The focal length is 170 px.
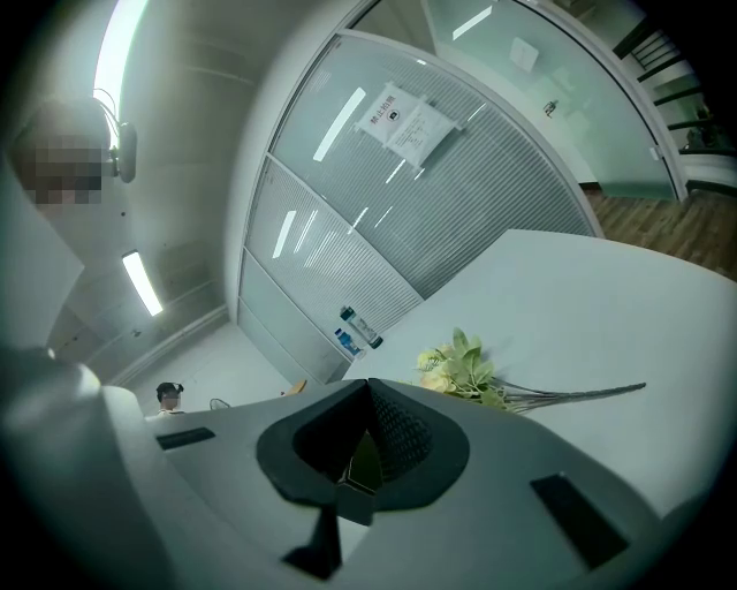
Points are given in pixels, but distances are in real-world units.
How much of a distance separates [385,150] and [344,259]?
767 mm

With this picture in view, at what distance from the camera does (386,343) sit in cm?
77.4

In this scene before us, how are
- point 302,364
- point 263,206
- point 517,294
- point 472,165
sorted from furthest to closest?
point 302,364, point 263,206, point 472,165, point 517,294

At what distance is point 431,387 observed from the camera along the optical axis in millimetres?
215

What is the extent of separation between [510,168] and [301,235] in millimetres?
1482

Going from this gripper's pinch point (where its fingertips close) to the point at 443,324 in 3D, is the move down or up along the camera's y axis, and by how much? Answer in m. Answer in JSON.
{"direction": "down", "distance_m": 0.040}

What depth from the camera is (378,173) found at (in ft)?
2.965

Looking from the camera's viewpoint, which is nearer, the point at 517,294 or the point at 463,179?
the point at 517,294

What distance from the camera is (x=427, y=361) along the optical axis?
307mm

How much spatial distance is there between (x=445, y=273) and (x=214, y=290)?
4.314 meters

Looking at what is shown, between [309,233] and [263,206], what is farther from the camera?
[263,206]

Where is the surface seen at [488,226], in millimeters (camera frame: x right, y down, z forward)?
(635, -353, 781)

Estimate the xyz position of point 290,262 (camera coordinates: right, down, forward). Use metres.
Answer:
(-0.742, -0.295, 1.562)

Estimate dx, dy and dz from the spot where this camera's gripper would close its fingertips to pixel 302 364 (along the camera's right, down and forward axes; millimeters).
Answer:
(-1003, 1038, 2340)

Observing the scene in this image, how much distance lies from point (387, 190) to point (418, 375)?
37.99 inches

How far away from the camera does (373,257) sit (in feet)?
3.782

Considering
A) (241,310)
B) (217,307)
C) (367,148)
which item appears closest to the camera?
(367,148)

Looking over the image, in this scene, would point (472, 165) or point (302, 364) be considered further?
point (302, 364)

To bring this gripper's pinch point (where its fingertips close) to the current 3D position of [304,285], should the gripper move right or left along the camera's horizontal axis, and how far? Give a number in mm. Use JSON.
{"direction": "left", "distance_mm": 607}

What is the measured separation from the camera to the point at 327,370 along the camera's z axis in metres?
2.161

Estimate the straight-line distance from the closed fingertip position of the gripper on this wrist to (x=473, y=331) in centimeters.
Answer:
34.3

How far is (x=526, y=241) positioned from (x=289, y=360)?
3068mm

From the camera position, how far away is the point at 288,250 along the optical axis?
1.509 meters

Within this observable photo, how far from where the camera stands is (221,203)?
1709mm

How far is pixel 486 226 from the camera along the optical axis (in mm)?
787

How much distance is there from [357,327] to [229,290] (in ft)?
9.762

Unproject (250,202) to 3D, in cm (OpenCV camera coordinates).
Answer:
(-118.2, -91.0, 142.8)
